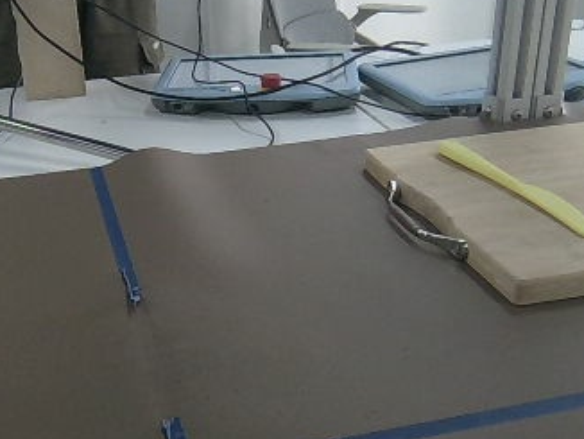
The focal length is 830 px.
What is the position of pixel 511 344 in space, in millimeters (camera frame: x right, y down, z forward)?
(117, 68, 459)

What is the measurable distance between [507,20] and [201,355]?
45.3 centimetres

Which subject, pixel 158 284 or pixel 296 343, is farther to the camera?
pixel 158 284

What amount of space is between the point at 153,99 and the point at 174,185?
22.09 inches

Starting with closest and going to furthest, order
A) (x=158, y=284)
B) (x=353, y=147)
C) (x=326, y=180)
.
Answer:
(x=158, y=284) → (x=326, y=180) → (x=353, y=147)

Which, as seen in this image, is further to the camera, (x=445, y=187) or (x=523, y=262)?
(x=445, y=187)

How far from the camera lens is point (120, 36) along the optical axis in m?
1.622

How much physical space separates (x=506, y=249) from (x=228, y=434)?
8.88 inches

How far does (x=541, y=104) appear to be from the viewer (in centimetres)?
78.2

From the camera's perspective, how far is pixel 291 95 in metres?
1.162

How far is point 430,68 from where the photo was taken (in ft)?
4.156

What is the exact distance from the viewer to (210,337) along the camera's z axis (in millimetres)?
465

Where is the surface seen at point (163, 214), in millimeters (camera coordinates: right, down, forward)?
(-96, -4, 617)

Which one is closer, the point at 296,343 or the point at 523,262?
the point at 296,343

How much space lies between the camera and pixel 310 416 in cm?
40.2

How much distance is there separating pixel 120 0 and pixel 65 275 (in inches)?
46.59

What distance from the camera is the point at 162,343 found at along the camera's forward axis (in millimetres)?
459

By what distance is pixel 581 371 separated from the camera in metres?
0.437

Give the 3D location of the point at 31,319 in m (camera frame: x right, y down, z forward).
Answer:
(-0.155, 0.060, 0.481)

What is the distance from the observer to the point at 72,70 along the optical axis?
4.108ft

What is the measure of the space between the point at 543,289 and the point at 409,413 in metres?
0.136

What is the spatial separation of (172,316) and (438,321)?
0.152 metres

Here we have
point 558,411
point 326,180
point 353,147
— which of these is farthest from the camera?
point 353,147
